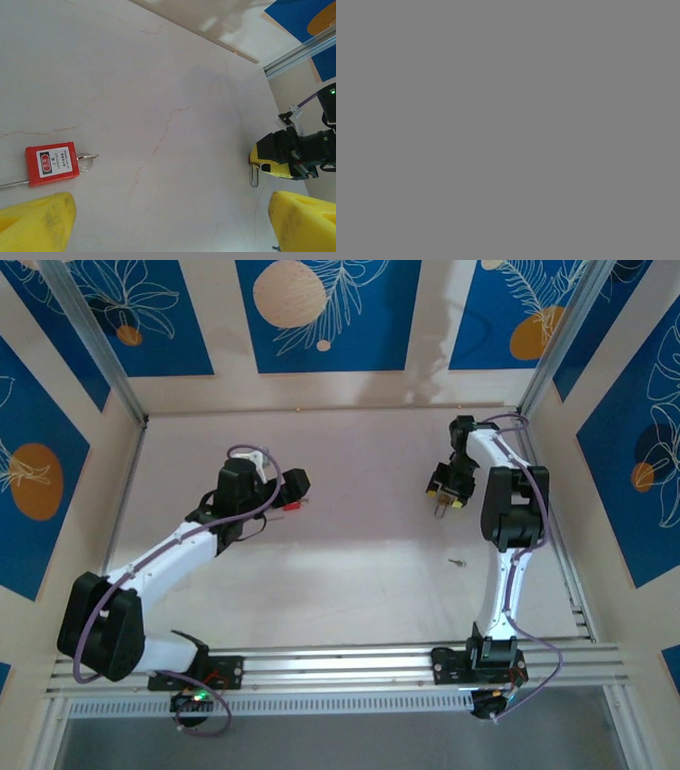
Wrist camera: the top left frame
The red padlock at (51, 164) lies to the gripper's left.
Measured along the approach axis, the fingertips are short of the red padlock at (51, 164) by 10 cm.
